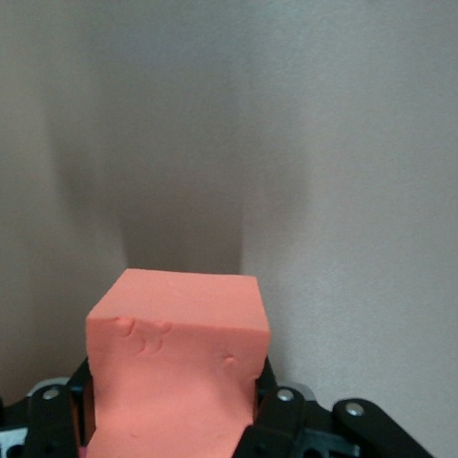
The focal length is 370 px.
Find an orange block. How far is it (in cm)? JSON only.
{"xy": [177, 341], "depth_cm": 12.2}
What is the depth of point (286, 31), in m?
0.194
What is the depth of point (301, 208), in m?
0.208
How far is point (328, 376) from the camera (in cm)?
22.1
